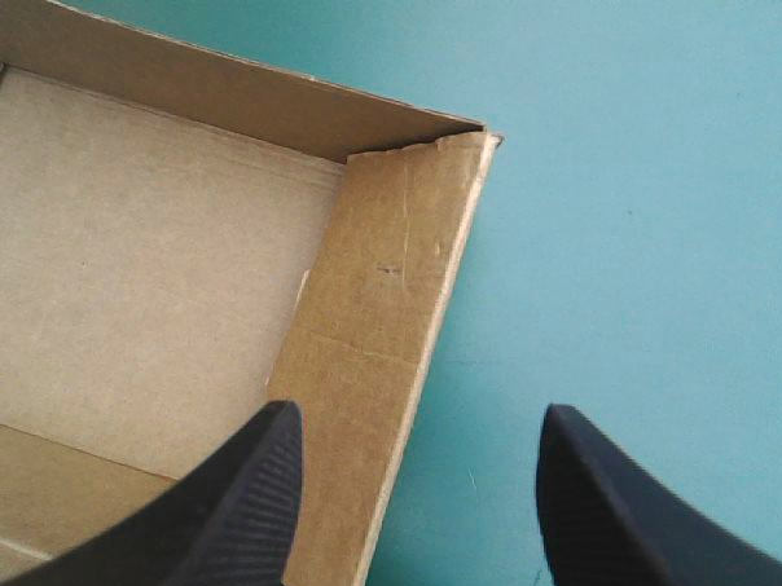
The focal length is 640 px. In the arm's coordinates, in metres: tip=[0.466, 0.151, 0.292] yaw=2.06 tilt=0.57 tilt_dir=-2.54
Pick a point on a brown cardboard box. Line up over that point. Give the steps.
Brown cardboard box: at (216, 216)
Spot straight below the gripper: (438, 426)
Offset right in the image ≈ -0.112 m
Offset up in the image ≈ 0.099 m
Image right, in the arm's axes = (cos(yaw), sin(yaw)) = (cos(2.06), sin(2.06)) = (-0.470, 0.883)
Image up, in the arm's axes = (-sin(yaw), cos(yaw)) = (-0.883, -0.470)
Move = offset right · image right + offset up · image up = -0.112 · (-0.470, 0.883) + 0.099 · (-0.883, -0.470) = (-0.035, -0.145) m
Goal = tip + move = (0.466, 0.151) + (-0.035, -0.145) = (0.431, 0.006) m
Length of the move = √((-0.035)² + (-0.145)²) = 0.149 m
Already lined up (within 0.02 m)? 0.149 ≥ 0.02, so no
